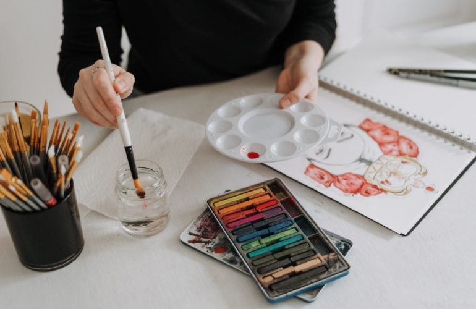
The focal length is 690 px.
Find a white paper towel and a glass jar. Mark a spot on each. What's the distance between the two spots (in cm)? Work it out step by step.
White paper towel: at (145, 145), depth ≈ 88.3 cm
Glass jar: at (146, 206), depth ≈ 74.8 cm
Difference in the image plane ≈ 7.0 cm
Depth difference = 88.3 − 74.8 = 13.5 cm
Distance = √(difference in the image plane² + depth difference²) = √(7.0² + 13.5²) = 15.2 cm
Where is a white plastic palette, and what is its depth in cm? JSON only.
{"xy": [268, 128], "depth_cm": 84.9}
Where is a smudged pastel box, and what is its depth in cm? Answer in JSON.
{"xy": [228, 256], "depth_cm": 72.3}
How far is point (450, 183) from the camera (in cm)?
80.0
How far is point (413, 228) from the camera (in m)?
0.75
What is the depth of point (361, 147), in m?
0.86
